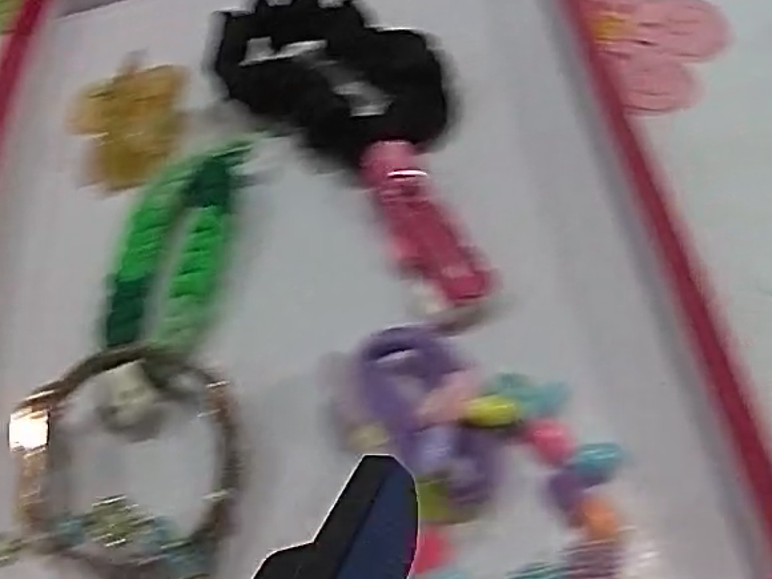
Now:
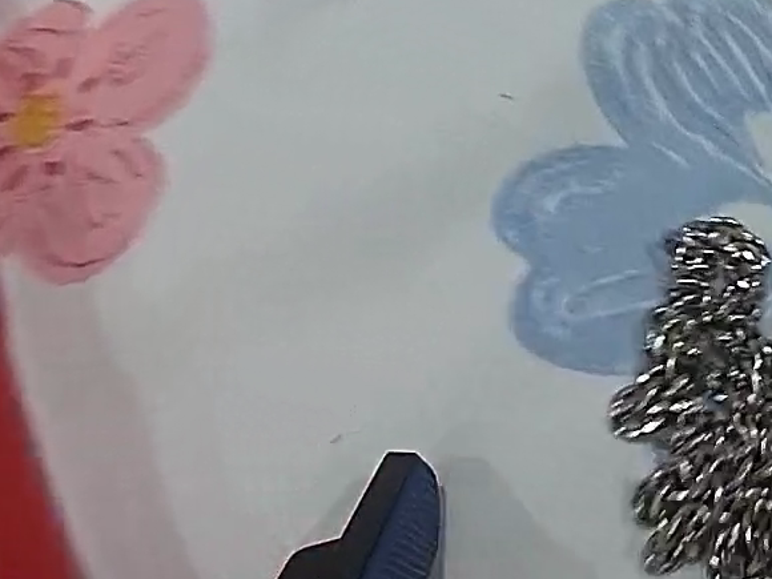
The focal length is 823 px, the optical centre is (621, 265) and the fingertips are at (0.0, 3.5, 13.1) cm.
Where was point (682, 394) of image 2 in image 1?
out of view
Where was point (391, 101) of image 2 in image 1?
out of view
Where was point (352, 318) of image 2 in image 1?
out of view
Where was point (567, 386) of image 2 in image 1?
out of view
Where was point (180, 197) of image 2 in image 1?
[710, 100]
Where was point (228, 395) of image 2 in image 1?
[737, 196]
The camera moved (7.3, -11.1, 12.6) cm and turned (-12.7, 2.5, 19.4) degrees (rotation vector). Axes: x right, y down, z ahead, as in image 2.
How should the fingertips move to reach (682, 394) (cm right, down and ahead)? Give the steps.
Match in image 1: out of view, so can't triangulate
Depth by eye ≈ 13.3 cm
Right of the camera = (x − centre x) × depth / focal length = (682 − 621) × 13.3 / 823 = 1.0 cm
Down from the camera = (y − centre y) × depth / focal length = (394 − 265) × 13.3 / 823 = 2.1 cm
Offset = (right, down, depth) − fingertips = (1.0, 2.1, 13.3) − (0.0, 3.5, 13.1) = (1.0, -1.4, 0.2) cm
Would closing now pinch that exact spot? maybe
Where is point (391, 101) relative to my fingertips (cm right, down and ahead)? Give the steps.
Match in image 1: out of view, so can't triangulate
Depth by eye ≈ 15.2 cm
Right of the camera ≈ -4.4 cm
Down from the camera ≈ -3.2 cm
Offset = (right, down, depth) − fingertips = (-4.4, -3.2, 15.2) − (0.0, 3.5, 13.1) = (-4.4, -6.7, 2.1) cm
Would closing now pinch that exact spot? no
